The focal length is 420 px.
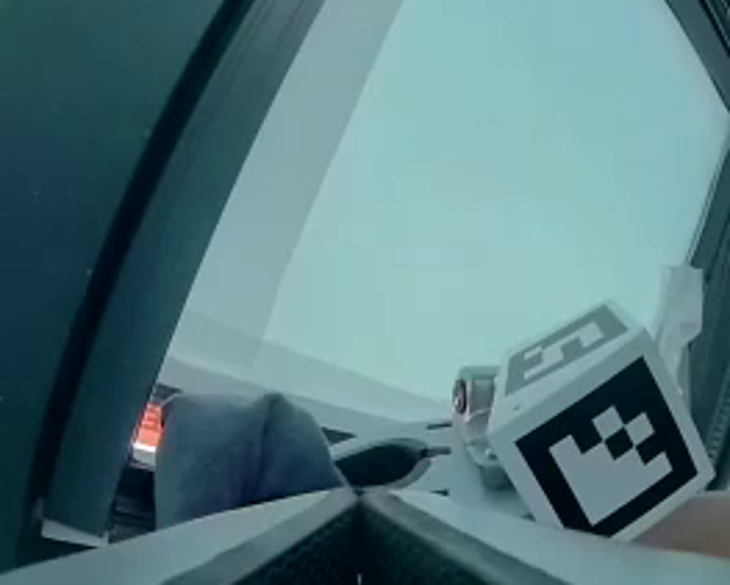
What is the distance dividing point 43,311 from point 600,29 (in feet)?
2.159

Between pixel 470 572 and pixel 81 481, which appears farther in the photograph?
pixel 81 481

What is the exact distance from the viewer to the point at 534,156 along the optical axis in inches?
18.54

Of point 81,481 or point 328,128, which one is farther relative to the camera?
point 328,128

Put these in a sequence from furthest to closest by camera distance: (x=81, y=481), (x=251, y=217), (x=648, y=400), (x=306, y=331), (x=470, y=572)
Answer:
(x=306, y=331) > (x=251, y=217) > (x=81, y=481) > (x=648, y=400) > (x=470, y=572)

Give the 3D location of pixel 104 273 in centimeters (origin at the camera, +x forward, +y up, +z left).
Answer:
(14.3, 0.7, 9.8)

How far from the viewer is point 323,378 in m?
0.430

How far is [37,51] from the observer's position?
110 millimetres

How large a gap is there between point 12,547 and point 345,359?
0.336 meters

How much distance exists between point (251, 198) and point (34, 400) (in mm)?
257

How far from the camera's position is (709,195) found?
66.9cm

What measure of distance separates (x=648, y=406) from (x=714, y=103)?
2.831ft

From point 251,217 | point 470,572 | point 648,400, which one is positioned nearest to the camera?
point 470,572

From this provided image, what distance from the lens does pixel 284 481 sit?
0.566ft

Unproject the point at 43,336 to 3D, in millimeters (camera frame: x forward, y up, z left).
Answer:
(127, -16, 114)

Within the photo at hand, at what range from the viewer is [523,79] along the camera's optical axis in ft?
1.432

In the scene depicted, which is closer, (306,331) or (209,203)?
(209,203)

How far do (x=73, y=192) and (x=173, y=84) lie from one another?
0.174ft

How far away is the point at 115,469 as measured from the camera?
0.166 metres

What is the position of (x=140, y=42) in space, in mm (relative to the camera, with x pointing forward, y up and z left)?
(127, 91, 81)

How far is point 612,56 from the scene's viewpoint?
486 millimetres

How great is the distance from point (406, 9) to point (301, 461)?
403 millimetres

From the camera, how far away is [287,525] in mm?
87
